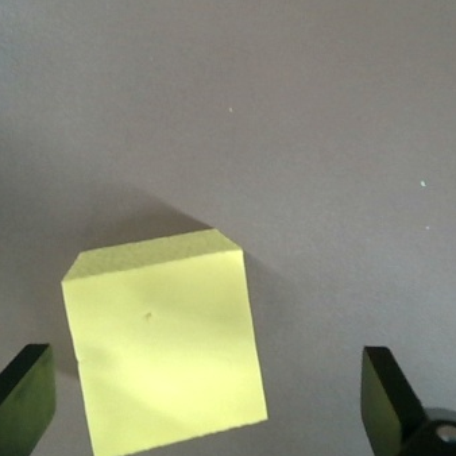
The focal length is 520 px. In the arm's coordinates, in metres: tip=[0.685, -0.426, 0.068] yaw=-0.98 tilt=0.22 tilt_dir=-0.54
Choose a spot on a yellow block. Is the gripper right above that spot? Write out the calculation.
Yellow block: pixel (159, 310)
Going straight down, the gripper lands at: (203, 364)
Offset right in the image ≈ -0.014 m
Offset up in the image ≈ 0.019 m
Image right, in the arm's axes = (cos(yaw), sin(yaw)) = (cos(-0.98), sin(-0.98)) = (0.557, -0.830)
Image up, in the arm's axes = (-sin(yaw), cos(yaw)) = (0.830, 0.557)
Move = offset right · image right + offset up · image up = -0.014 · (0.557, -0.830) + 0.019 · (0.830, 0.557) = (0.008, 0.022) m
Goal = tip + move = (0.685, -0.426) + (0.008, 0.022) = (0.693, -0.404) m
Distance to move = √(0.008² + 0.022²) = 0.023 m
Lined up (within 0.02 m)? 0.023 ≥ 0.02, so no
